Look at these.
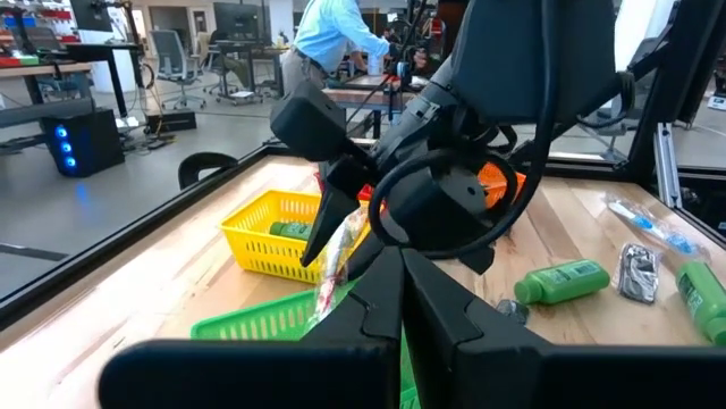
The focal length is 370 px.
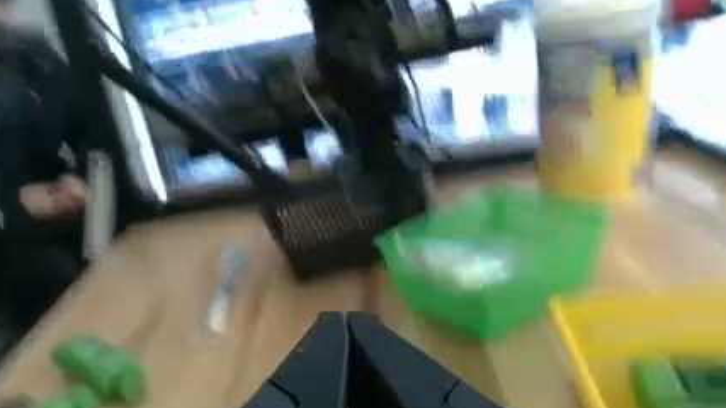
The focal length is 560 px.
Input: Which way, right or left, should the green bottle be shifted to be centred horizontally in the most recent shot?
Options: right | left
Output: right
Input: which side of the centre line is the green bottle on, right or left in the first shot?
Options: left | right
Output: right
